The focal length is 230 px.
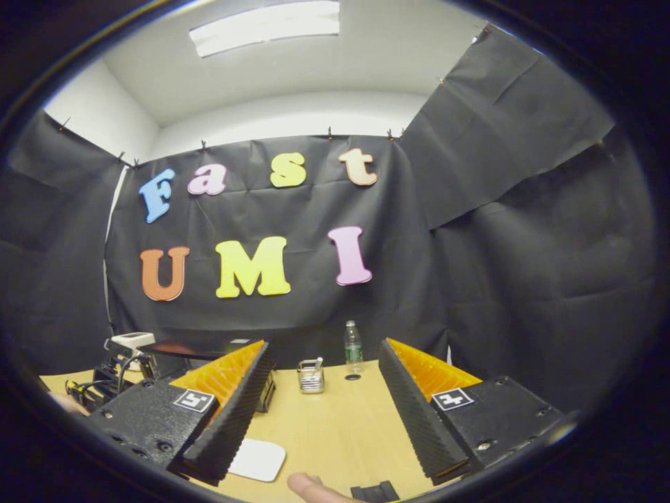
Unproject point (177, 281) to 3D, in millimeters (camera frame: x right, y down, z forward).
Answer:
(-795, 171, 919)

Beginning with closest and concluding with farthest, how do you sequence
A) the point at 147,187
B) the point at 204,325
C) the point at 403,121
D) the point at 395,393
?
the point at 395,393
the point at 204,325
the point at 147,187
the point at 403,121

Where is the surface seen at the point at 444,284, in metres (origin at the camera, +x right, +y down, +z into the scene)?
(0.524, 0.175, 0.961)

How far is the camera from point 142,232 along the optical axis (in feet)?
3.126

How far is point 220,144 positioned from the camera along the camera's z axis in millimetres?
1225

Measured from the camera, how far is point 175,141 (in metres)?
1.651

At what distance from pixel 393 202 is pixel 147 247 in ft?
4.650

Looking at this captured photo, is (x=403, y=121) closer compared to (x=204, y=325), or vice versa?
(x=204, y=325)

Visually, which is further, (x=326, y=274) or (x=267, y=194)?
(x=267, y=194)

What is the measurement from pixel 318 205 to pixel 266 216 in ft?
0.905

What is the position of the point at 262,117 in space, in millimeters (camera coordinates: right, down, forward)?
(-699, -1522, 1764)

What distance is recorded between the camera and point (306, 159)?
123.3 cm

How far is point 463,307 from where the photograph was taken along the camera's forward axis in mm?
826

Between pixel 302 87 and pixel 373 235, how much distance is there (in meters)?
2.366

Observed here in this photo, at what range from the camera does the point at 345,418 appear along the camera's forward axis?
1.277 ft

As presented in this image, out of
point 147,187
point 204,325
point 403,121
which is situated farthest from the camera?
point 403,121

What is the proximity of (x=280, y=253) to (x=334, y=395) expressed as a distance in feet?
2.440

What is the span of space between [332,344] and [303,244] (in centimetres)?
54.6

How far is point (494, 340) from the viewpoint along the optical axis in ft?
2.028

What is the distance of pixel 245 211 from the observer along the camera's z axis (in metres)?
1.093

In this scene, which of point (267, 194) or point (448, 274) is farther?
point (267, 194)

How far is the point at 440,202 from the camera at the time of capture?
3.209ft

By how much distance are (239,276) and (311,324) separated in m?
0.422
